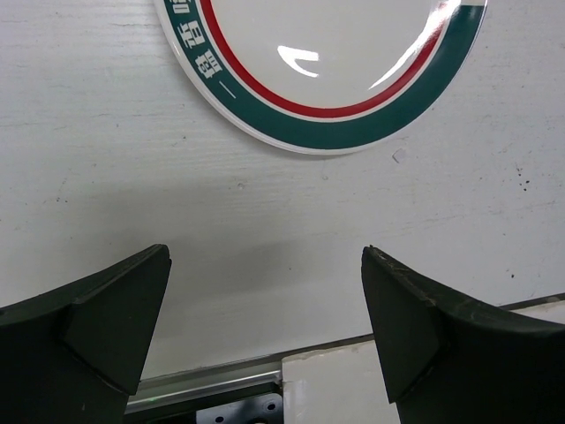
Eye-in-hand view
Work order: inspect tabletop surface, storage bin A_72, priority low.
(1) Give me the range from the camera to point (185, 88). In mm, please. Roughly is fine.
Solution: 185 millimeters
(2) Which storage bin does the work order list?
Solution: Bin A_72
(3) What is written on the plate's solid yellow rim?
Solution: The plate's rim isn't yellow; it has a green band with white characters and a red ring inside it.
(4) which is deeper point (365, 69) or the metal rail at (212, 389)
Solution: the metal rail at (212, 389)
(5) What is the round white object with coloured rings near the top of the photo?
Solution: A plate
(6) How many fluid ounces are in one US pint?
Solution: There are 16 US fluid ounces in one US pint.
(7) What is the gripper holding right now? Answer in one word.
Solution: Nothing
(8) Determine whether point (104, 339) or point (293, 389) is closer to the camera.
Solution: point (104, 339)
